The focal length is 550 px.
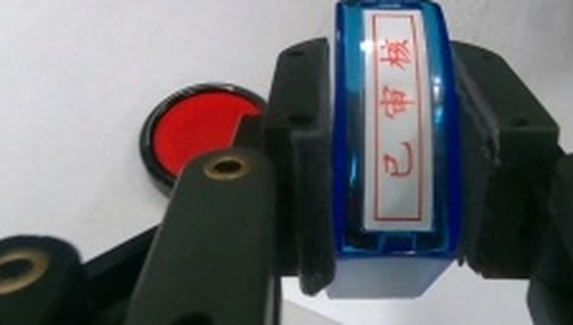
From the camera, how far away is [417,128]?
0.091 meters

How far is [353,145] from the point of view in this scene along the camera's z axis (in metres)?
0.092

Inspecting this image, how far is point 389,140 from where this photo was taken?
91 mm

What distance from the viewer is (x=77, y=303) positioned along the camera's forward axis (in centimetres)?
6.6

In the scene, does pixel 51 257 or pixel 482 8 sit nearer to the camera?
pixel 51 257

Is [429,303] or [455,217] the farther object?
[429,303]

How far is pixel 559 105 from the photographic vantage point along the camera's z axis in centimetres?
30.7

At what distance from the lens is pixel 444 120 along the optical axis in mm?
92

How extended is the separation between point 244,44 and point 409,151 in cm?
25.0

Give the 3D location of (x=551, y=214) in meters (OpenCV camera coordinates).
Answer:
(0.039, 0.008, 0.077)

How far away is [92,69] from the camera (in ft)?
1.032

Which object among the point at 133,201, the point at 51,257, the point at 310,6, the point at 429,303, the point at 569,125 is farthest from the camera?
the point at 310,6

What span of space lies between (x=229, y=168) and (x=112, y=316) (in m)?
0.025

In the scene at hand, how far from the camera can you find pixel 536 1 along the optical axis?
359 millimetres

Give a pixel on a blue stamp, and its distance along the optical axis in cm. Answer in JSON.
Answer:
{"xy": [394, 145], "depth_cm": 9.1}

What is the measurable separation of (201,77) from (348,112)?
231mm

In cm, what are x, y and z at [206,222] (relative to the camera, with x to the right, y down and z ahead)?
(-1.0, 0.7, 7.0)

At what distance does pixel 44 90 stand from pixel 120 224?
0.096 meters
